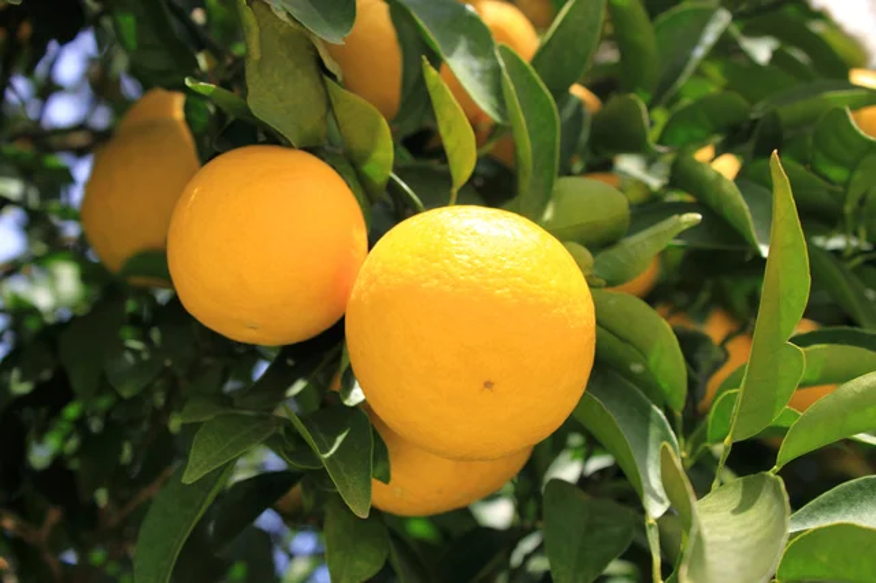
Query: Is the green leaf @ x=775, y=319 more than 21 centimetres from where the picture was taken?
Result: Yep
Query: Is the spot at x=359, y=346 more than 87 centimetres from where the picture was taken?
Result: Nope
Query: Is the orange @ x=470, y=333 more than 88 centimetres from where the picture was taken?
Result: Nope
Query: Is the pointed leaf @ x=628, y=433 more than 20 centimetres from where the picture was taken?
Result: Yep
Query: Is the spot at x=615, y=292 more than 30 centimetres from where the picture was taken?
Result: Yep
